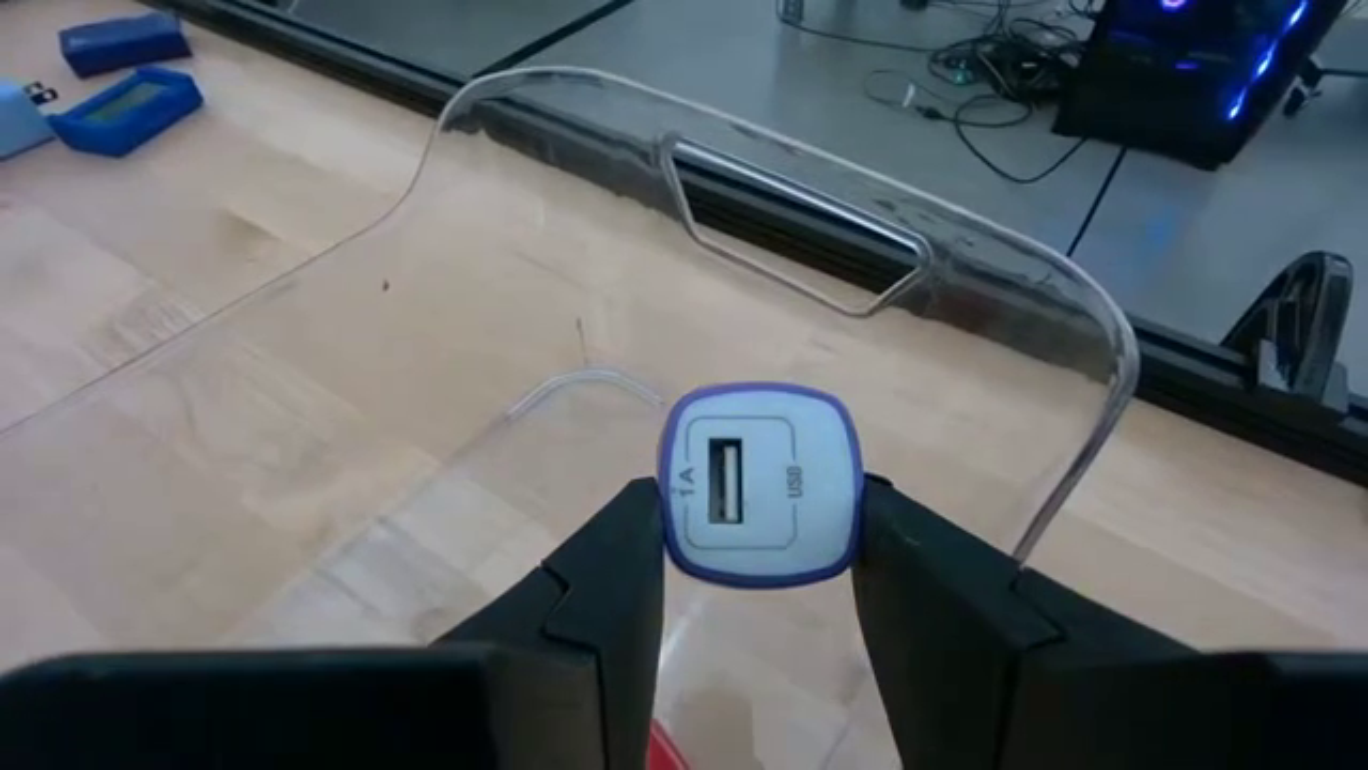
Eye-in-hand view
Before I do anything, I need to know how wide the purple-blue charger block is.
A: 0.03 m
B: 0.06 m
A
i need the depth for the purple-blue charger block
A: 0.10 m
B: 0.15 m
A
